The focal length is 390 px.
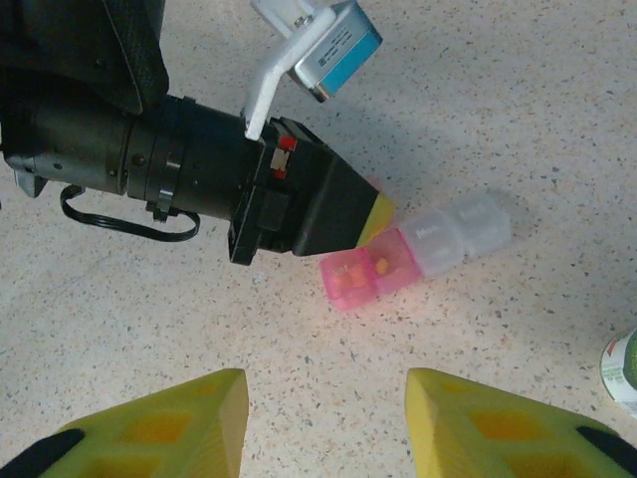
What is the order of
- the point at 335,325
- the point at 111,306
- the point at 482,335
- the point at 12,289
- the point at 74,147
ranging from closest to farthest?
the point at 74,147 → the point at 482,335 → the point at 335,325 → the point at 111,306 → the point at 12,289

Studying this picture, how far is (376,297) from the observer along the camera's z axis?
258 millimetres

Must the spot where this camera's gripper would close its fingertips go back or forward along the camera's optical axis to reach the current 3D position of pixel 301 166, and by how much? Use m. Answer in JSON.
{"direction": "forward", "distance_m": 0.100}

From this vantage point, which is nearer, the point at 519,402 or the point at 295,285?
the point at 519,402

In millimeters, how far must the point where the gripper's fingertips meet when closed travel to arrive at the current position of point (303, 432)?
172

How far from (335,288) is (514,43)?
23.9 cm

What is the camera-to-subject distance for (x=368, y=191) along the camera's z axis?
0.211 m

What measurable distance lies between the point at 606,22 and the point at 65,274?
19.43 inches

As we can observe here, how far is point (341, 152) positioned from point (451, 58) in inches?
4.70

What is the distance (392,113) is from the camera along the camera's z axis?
0.313 metres

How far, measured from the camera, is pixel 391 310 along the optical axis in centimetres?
25.5

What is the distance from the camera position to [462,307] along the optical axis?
0.242 meters

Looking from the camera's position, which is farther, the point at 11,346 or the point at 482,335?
the point at 11,346

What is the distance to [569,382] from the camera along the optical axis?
210 millimetres

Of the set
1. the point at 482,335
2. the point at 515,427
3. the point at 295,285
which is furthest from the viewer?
the point at 295,285

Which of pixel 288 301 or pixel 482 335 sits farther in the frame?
pixel 288 301

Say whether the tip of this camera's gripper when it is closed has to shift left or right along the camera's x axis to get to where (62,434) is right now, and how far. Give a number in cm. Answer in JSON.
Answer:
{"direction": "left", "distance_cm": 4.3}

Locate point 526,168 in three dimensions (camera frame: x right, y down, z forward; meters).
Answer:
(0.140, -0.050, 0.263)

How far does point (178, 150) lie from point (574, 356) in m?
0.235

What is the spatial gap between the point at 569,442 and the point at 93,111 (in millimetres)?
190

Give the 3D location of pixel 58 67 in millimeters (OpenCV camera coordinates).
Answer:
(-95, -64, 140)

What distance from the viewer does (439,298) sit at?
0.249 m

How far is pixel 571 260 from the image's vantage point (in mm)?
233

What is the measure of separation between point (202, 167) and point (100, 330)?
0.707 ft

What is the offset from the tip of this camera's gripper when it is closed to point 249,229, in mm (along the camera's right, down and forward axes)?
(-35, -41, 91)

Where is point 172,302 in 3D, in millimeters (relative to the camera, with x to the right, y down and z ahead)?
(-118, 47, 310)

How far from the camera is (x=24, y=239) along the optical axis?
15.61 inches
